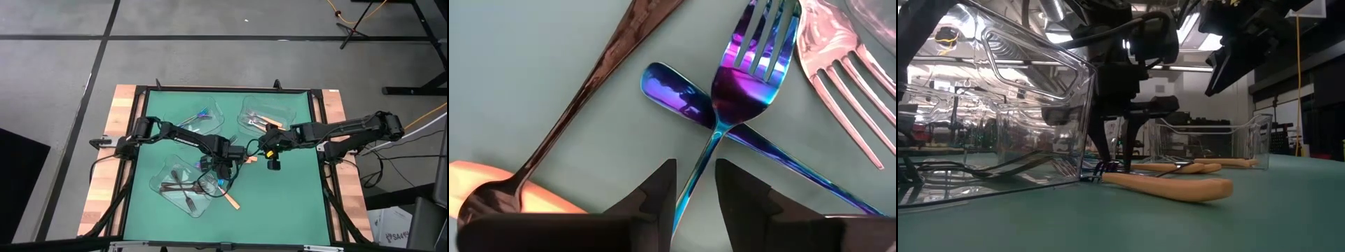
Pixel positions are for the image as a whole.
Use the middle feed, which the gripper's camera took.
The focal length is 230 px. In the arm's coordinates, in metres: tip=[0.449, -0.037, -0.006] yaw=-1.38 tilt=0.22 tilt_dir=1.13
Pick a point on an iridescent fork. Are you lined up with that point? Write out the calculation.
Iridescent fork: pixel (739, 95)
Spot straight below the gripper: (695, 167)
Gap right in the image ≈ 0.017 m
Gap up in the image ≈ 0.036 m
Image right, in the arm's axes = (cos(yaw), sin(yaw)) = (cos(-1.38), sin(-1.38)) = (0.190, -0.982)
Image up, in the arm's axes = (-sin(yaw), cos(yaw)) = (0.982, 0.190)
Move = gap right × image right + gap up × image up = 0.017 × (0.190, -0.982) + 0.036 × (0.982, 0.190) = (0.039, -0.010) m
Target = tip + move = (0.449, -0.037) + (0.039, -0.010) = (0.488, -0.047) m
Distance to move = √(0.039² + (-0.010)²) = 0.040 m
Lined up (within 0.02 m)? 0.040 ≥ 0.02, so no
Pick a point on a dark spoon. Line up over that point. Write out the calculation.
Dark spoon: pixel (581, 98)
Spot straight below the gripper: (695, 167)
Gap right in the image ≈ -0.053 m
Gap up in the image ≈ 0.034 m
Image right, in the arm's axes = (cos(yaw), sin(yaw)) = (cos(-1.38), sin(-1.38)) = (0.190, -0.982)
Image up, in the arm's axes = (-sin(yaw), cos(yaw)) = (0.982, 0.190)
Move = gap right × image right + gap up × image up = -0.053 × (0.190, -0.982) + 0.034 × (0.982, 0.190) = (0.023, 0.059) m
Target = tip + move = (0.449, -0.037) + (0.023, 0.059) = (0.472, 0.022) m
Distance to move = √(0.023² + 0.059²) = 0.063 m
Lined up to begin with (within 0.02 m)? 0.063 ≥ 0.02, so no
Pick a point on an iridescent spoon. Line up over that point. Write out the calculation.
Iridescent spoon: pixel (679, 95)
Spot straight below the gripper: (695, 167)
Gap right in the image ≈ -0.006 m
Gap up in the image ≈ 0.036 m
Image right, in the arm's axes = (cos(yaw), sin(yaw)) = (cos(-1.38), sin(-1.38)) = (0.190, -0.982)
Image up, in the arm's axes = (-sin(yaw), cos(yaw)) = (0.982, 0.190)
Move = gap right × image right + gap up × image up = -0.006 × (0.190, -0.982) + 0.036 × (0.982, 0.190) = (0.034, 0.013) m
Target = tip + move = (0.449, -0.037) + (0.034, 0.013) = (0.483, -0.024) m
Distance to move = √(0.034² + 0.013²) = 0.036 m
Lined up to begin with (within 0.02 m)? 0.036 ≥ 0.02, so no
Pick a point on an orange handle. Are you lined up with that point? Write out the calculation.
Orange handle: pixel (471, 181)
Spot straight below the gripper: (695, 167)
Gap right in the image ≈ -0.113 m
Gap up in the image ≈ -0.008 m
Image right, in the arm's axes = (cos(yaw), sin(yaw)) = (cos(-1.38), sin(-1.38)) = (0.190, -0.982)
Image up, in the arm's axes = (-sin(yaw), cos(yaw)) = (0.982, 0.190)
Move = gap right × image right + gap up × image up = -0.113 × (0.190, -0.982) + (-0.008) × (0.982, 0.190) = (-0.029, 0.109) m
Target = tip + move = (0.449, -0.037) + (-0.029, 0.109) = (0.420, 0.072) m
Distance to move = √((-0.029)² + 0.109²) = 0.113 m
Lined up (within 0.02 m)? 0.113 ≥ 0.02, so no
